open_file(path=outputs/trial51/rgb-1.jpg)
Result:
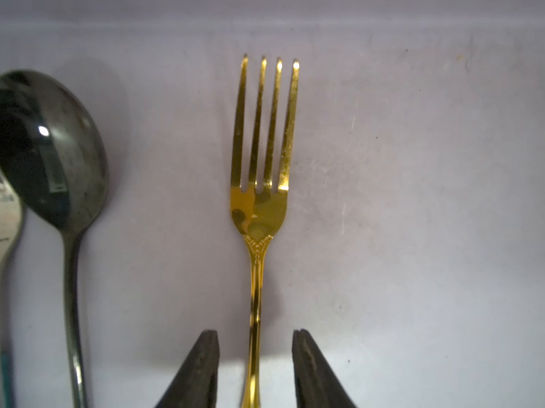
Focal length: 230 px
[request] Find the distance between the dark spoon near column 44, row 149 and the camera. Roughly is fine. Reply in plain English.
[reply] Looking through the camera, the dark spoon near column 44, row 149 is about 7 cm away.
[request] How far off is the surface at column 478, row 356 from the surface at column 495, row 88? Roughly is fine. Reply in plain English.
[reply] The surface at column 495, row 88 and the surface at column 478, row 356 are 13 cm apart.
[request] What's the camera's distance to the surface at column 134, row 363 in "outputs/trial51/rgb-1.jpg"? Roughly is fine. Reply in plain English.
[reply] The depth of the surface at column 134, row 363 in "outputs/trial51/rgb-1.jpg" is 9 cm.
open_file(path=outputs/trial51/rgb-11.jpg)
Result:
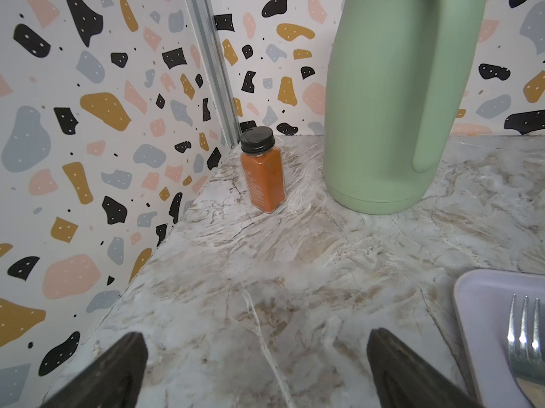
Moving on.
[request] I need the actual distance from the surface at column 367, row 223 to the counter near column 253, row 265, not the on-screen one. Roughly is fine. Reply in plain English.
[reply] Measured point to point, the surface at column 367, row 223 and the counter near column 253, row 265 are 15 cm apart.
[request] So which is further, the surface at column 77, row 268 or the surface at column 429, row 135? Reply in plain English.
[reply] Of the surface at column 77, row 268 and the surface at column 429, row 135, the one with the larger depth is the surface at column 77, row 268.
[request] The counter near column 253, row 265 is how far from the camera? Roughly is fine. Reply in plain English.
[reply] The distance between the lens and the counter near column 253, row 265 is 27 cm.
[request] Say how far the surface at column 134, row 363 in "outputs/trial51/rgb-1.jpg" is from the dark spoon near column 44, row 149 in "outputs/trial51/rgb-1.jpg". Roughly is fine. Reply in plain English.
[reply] The 3D distance between the surface at column 134, row 363 in "outputs/trial51/rgb-1.jpg" and the dark spoon near column 44, row 149 in "outputs/trial51/rgb-1.jpg" comes to 9 cm.
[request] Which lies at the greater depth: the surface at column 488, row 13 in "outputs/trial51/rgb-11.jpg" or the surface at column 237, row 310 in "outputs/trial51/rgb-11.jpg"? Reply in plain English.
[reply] Of the surface at column 488, row 13 in "outputs/trial51/rgb-11.jpg" and the surface at column 237, row 310 in "outputs/trial51/rgb-11.jpg", the camera is farther from the surface at column 488, row 13 in "outputs/trial51/rgb-11.jpg".
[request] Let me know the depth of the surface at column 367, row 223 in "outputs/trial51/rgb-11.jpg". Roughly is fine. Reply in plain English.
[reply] The z-distance from the camera to the surface at column 367, row 223 in "outputs/trial51/rgb-11.jpg" is 29 cm.
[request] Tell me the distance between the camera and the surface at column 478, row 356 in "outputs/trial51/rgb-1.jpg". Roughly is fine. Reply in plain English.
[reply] Along the camera's viewing axis, the surface at column 478, row 356 in "outputs/trial51/rgb-1.jpg" is 12 cm out.
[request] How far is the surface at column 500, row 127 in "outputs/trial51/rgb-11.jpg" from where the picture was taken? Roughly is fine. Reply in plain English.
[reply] Measured from the camera, the surface at column 500, row 127 in "outputs/trial51/rgb-11.jpg" is 39 cm away.
